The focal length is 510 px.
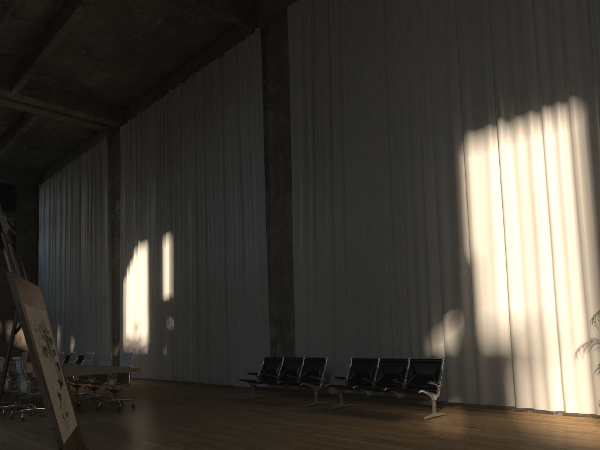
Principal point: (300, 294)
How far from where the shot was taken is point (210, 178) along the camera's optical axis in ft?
45.1

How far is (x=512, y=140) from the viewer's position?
7.83 metres

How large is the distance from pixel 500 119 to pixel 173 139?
10.2m

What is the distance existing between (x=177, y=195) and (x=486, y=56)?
9.45 metres

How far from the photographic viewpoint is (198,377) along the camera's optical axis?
13.7 meters

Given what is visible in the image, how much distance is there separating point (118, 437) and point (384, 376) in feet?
13.5

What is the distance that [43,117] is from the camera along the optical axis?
60.7ft

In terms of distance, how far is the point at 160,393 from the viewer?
12050mm

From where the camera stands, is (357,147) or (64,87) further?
(64,87)

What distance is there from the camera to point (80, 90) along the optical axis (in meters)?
16.6

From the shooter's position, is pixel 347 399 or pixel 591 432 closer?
pixel 591 432

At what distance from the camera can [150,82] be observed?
16262 millimetres

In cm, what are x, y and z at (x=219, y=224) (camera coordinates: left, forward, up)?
(209, 1335, 181)

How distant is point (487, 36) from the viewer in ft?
26.8

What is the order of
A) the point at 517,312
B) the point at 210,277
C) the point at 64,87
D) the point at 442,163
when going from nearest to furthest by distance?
the point at 517,312
the point at 442,163
the point at 210,277
the point at 64,87

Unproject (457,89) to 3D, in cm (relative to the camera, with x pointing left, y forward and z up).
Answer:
(-262, 853, 340)

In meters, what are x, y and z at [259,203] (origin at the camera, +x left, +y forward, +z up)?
(0.95, 12.19, 2.17)

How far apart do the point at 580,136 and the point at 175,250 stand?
10793mm

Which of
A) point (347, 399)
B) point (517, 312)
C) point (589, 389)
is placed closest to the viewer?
point (589, 389)

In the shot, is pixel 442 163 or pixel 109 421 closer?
pixel 109 421

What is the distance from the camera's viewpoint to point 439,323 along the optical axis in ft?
28.4

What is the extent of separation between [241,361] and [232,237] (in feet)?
10.2

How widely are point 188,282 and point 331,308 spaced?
554 centimetres
